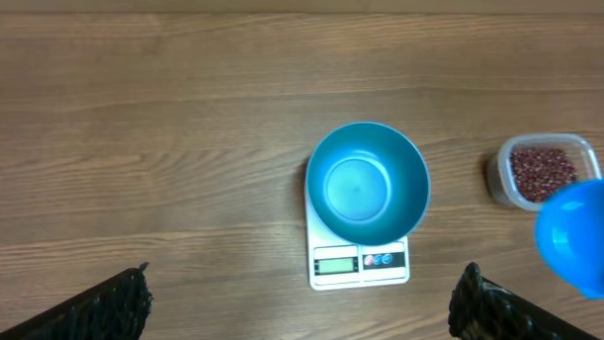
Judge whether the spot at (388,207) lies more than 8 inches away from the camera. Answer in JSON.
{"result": true}
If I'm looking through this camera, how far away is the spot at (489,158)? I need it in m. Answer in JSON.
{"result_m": 0.560}
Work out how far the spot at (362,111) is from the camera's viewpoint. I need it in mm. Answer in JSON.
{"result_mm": 554}
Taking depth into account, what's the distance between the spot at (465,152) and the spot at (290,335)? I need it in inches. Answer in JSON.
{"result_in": 16.4}
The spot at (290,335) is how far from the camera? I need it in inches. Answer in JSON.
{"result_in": 18.2}
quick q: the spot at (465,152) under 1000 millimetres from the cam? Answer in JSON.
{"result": true}
